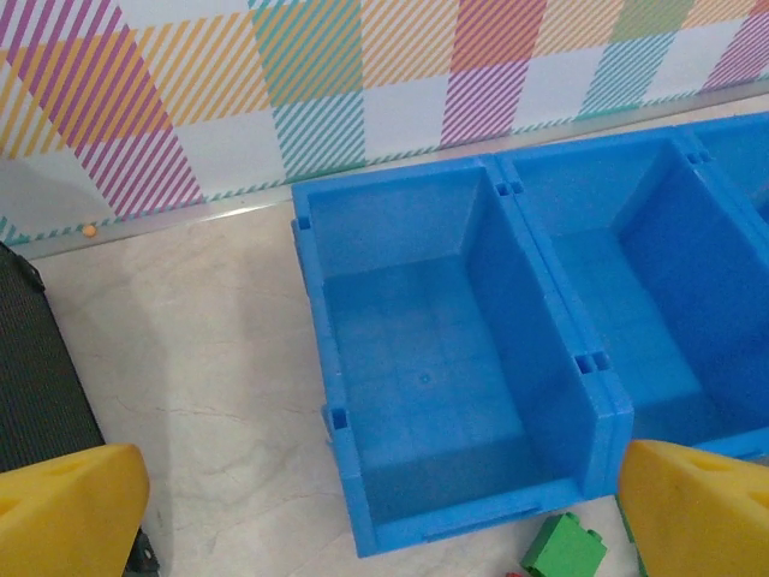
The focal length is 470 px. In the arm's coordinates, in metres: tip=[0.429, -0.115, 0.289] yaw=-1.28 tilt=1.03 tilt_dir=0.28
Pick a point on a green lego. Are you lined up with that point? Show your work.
Green lego: pixel (566, 549)
Spot straight below the gripper: (373, 551)
Gap right in the picture ≈ 0.121 m
Gap up in the picture ≈ 0.002 m
Picture right, in the arm's axes = (cos(yaw), sin(yaw)) = (cos(-1.28), sin(-1.28)) = (0.287, -0.958)
Picture up, in the arm's axes = (-sin(yaw), cos(yaw)) = (0.958, 0.287)
Move = gap right · picture right + gap up · picture up = 0.121 · (0.287, -0.958) + 0.002 · (0.958, 0.287) = (0.037, -0.115) m
New position = tip + move = (0.429, -0.115) + (0.037, -0.115) = (0.466, -0.230) m
Distance to move = √(0.037² + (-0.115)²) = 0.121 m
Lined up (within 0.02 m)? 0.121 ≥ 0.02, so no
